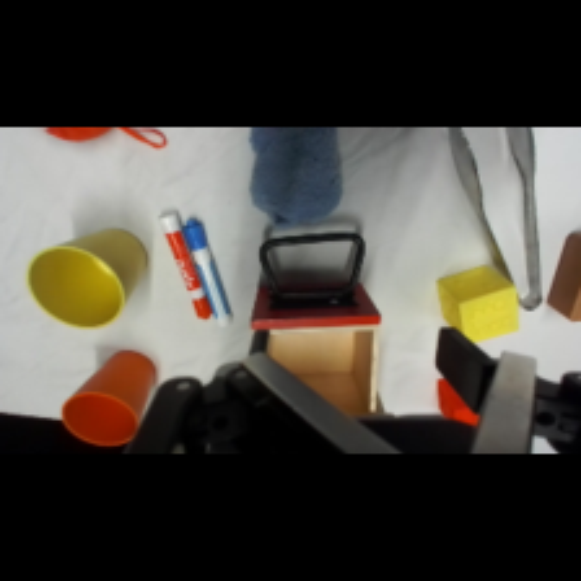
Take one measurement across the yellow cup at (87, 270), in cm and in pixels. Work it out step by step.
Physical span ≈ 8.1 cm
Opposite edges: (75, 239), (108, 321)
Span in pixels = √((108 - 75)² + (321 - 239)²) = 88 px
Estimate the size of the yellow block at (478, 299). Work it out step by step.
Physical span ≈ 7.6 cm
Opposite edges: (470, 270), (489, 338)
Span in pixels = √((489 - 470)² + (338 - 270)²) = 71 px
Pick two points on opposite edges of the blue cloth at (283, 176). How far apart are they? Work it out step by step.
Physical span ≈ 7.6 cm
Opposite edges: (252, 176), (341, 176)
Span in pixels = 341 - 252 = 89 px
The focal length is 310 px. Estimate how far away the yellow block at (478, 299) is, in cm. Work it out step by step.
Depth = focal length × physical span / span in pixels = 310 × 7.6 / 71 = 33.2 cm
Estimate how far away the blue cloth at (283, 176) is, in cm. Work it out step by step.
Depth = focal length × physical span / span in pixels = 310 × 7.6 / 89 = 26.5 cm
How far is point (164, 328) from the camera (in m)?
0.386
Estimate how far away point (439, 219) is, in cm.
33.0
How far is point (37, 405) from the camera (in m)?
0.443
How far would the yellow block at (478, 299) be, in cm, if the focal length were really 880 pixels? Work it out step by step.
Depth = focal length × physical span / span in pixels = 880 × 7.6 / 71 = 94.2 cm
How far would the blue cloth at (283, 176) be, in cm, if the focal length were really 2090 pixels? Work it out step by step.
Depth = focal length × physical span / span in pixels = 2090 × 7.6 / 89 = 178.5 cm
